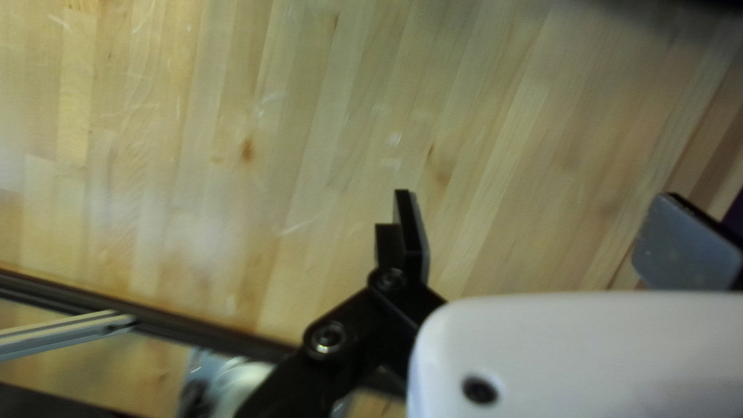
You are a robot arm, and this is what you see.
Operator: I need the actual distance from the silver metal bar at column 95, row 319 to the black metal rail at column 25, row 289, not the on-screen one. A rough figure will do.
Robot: 8 centimeters
